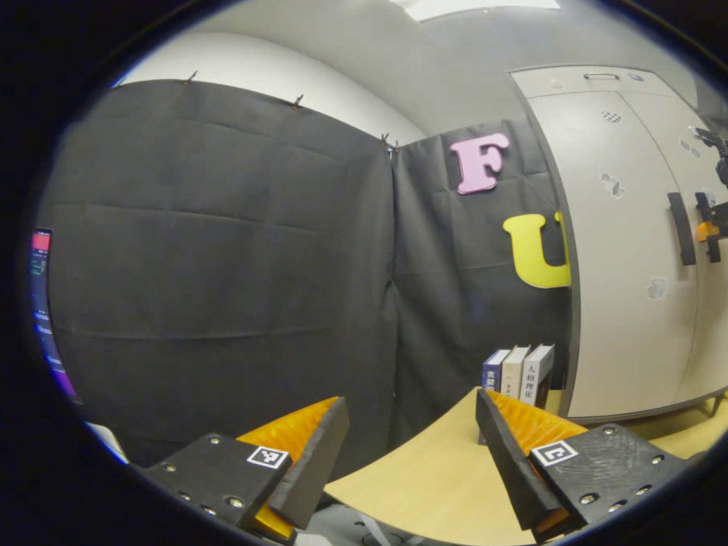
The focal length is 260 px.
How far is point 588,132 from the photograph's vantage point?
0.30 m

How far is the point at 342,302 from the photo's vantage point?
3.426 feet

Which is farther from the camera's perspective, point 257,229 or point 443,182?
point 443,182

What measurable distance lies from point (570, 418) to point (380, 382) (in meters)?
0.92

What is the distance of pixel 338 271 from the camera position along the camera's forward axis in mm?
1049

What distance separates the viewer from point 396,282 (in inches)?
51.15

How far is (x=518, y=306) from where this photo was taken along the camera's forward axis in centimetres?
92.0

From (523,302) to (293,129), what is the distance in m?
1.30

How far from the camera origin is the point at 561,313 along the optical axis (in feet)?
2.58

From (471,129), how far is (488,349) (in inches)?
52.52

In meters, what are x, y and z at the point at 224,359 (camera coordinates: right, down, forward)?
(-0.461, 0.306, 0.691)

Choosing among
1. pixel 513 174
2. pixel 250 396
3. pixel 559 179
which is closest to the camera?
pixel 559 179

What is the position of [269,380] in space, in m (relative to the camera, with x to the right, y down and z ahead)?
(-0.348, 0.418, 0.782)

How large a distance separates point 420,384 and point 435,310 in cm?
47.3

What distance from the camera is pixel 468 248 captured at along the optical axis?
3.570 ft

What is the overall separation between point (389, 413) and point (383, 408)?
68 millimetres

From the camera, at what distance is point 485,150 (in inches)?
41.76

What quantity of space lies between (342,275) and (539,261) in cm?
82.7

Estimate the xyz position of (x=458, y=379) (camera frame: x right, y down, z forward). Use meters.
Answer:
(0.448, 0.603, 1.096)

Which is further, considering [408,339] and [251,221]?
[408,339]

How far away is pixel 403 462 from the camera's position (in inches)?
17.55

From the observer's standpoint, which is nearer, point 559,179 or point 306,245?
point 559,179

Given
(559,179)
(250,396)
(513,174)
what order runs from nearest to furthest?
(559,179) < (250,396) < (513,174)
